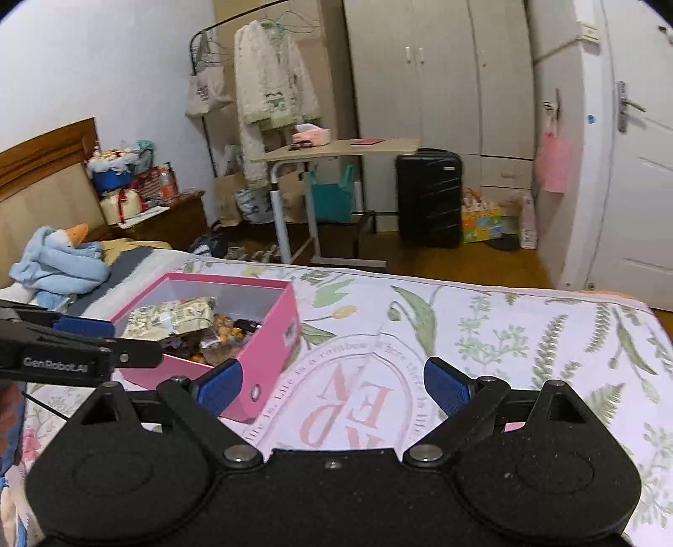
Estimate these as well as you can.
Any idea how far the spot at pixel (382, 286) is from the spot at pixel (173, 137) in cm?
Straight line: 161.7 centimetres.
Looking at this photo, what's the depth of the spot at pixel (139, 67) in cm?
Depth: 111.2 centimetres.
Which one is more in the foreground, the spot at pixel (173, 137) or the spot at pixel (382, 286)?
Looks like the spot at pixel (382, 286).
